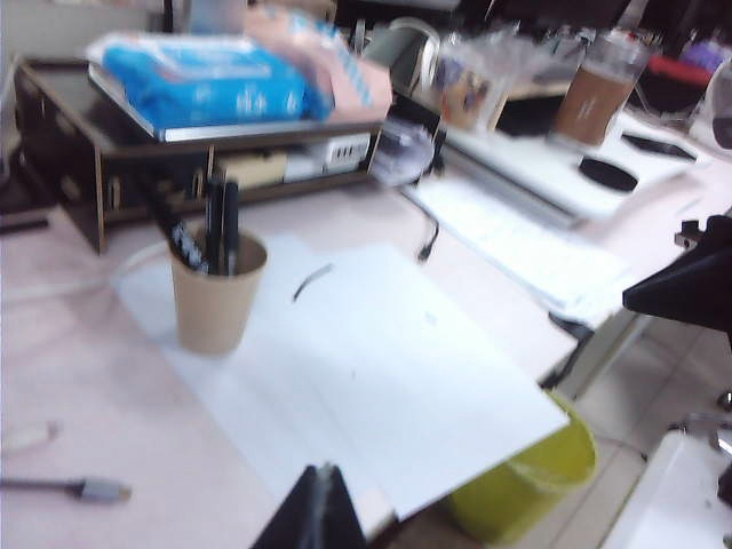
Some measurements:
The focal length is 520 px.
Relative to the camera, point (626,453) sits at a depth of 1459 millimetres.
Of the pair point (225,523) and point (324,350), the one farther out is point (324,350).
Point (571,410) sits 1144 millimetres from the camera.
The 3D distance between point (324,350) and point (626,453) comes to 1306 millimetres.
